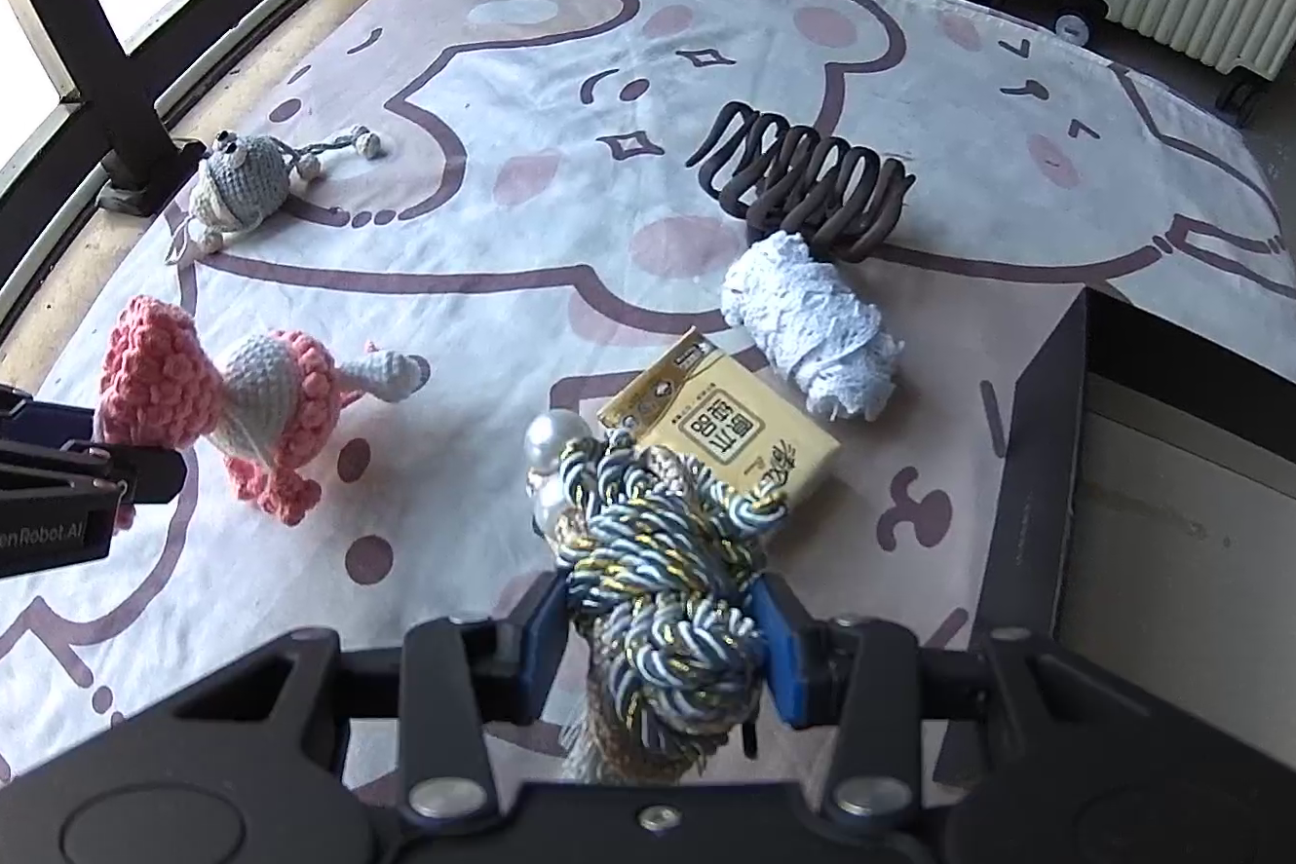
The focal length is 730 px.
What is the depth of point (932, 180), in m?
0.359
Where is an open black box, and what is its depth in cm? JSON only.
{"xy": [1227, 514], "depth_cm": 26.0}
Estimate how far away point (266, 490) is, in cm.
23.8
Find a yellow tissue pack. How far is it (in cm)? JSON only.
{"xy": [730, 432], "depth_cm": 25.7}
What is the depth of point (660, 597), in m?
0.129
